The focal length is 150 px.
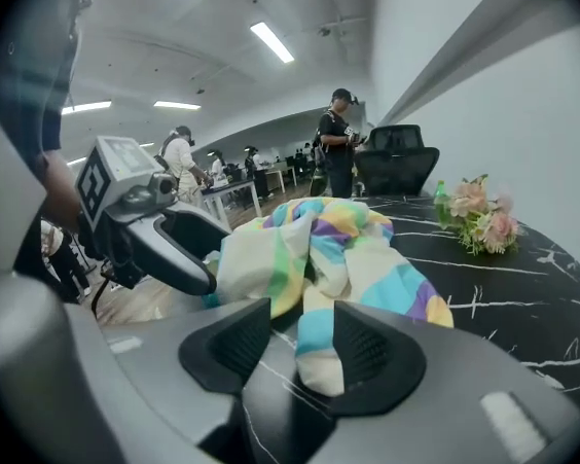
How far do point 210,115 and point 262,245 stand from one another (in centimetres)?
557.2

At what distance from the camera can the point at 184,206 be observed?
0.618 feet

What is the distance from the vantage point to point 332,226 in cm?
17.9

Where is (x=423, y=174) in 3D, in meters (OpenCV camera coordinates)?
(0.833, -0.360, 0.736)

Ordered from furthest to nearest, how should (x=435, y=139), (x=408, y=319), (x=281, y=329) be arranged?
(x=435, y=139)
(x=281, y=329)
(x=408, y=319)

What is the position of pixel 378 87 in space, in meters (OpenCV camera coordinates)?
(1.477, -2.482, 1.783)

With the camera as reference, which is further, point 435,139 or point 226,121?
point 226,121

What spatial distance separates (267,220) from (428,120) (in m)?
1.748

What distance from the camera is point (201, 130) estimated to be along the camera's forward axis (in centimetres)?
412.1

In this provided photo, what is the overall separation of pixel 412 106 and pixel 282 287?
2.223 m

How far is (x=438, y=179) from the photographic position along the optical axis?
3.137 ft

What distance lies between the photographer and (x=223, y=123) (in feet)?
12.796

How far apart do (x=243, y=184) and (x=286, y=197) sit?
2.109 meters

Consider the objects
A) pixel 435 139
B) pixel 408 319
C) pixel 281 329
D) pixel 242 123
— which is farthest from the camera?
pixel 242 123

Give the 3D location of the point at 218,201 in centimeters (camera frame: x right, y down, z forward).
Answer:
(-84.3, -35.5, 173.2)

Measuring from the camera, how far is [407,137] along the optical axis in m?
0.625

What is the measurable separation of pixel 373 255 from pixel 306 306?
9.2 cm

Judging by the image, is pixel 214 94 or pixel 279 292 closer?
pixel 279 292

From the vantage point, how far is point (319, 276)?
0.167 m

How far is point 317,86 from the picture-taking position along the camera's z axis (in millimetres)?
2755

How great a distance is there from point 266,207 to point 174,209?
11.229ft

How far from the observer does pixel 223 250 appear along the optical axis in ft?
0.537

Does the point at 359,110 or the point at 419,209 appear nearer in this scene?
the point at 419,209
